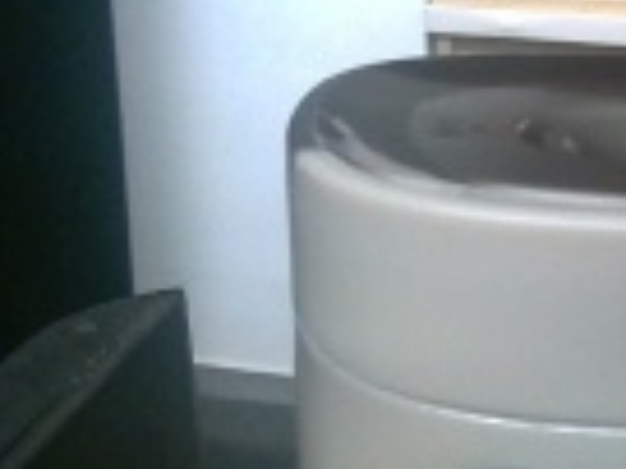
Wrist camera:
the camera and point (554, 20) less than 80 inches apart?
Yes
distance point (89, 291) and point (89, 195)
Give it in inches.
6.0 inches
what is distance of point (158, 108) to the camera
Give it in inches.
66.2 inches
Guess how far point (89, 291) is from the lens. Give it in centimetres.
159.0 centimetres
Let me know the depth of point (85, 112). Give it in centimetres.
149.8 centimetres
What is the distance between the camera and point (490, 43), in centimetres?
144.9 centimetres
